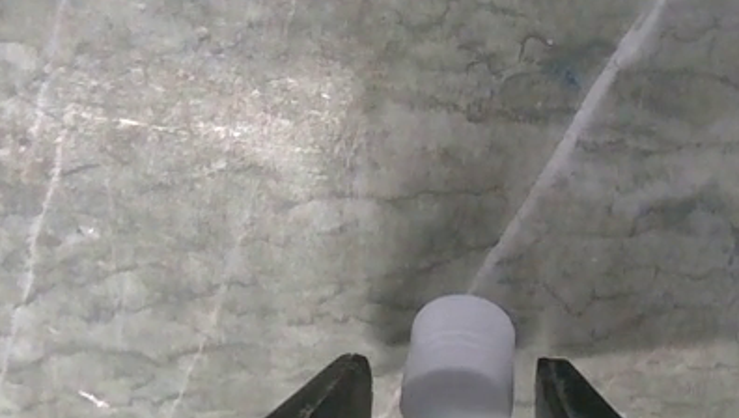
small white cap pixel = column 458, row 372
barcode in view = no
